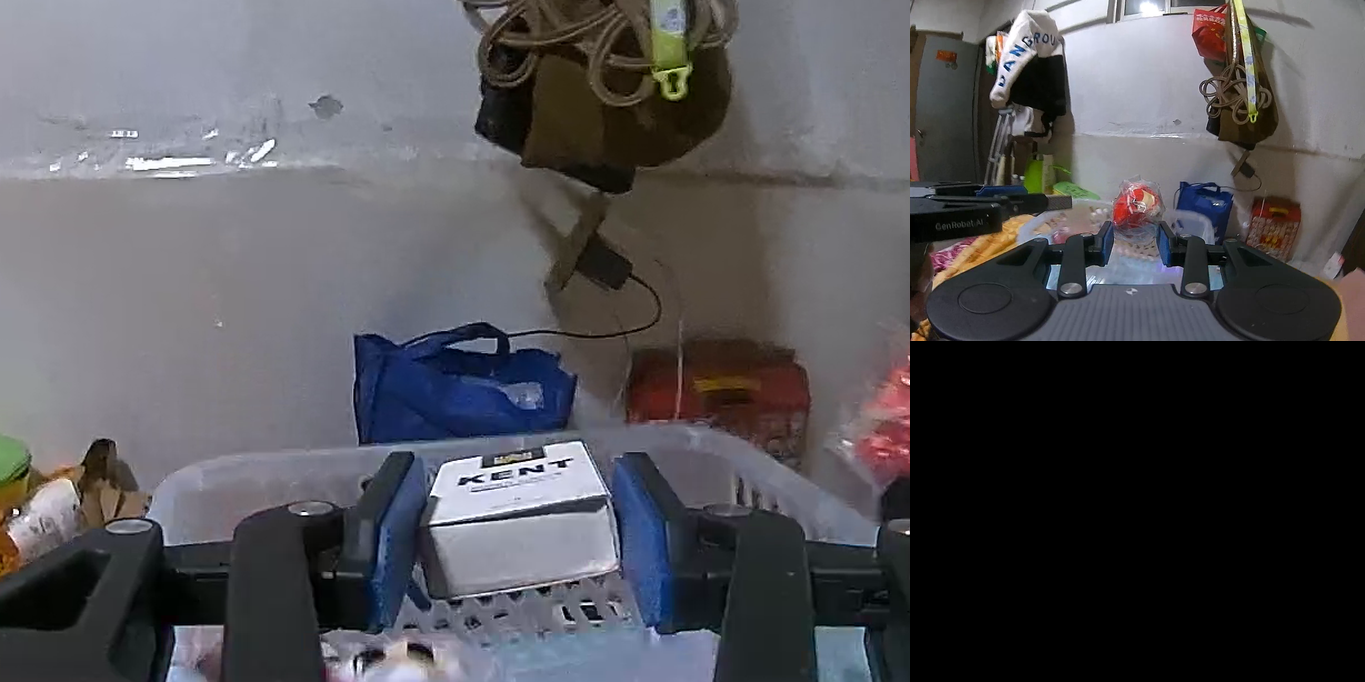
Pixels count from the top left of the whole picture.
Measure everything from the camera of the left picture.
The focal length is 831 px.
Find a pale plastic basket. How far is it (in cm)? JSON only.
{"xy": [250, 478], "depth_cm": 36.0}
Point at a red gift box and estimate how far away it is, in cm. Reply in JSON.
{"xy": [721, 390], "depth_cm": 111.7}
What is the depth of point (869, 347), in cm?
120.4
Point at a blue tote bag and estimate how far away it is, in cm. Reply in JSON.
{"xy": [455, 383], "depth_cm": 95.5}
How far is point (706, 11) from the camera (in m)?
0.759
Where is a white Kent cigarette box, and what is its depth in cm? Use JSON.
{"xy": [522, 523], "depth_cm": 13.6}
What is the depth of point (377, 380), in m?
0.968
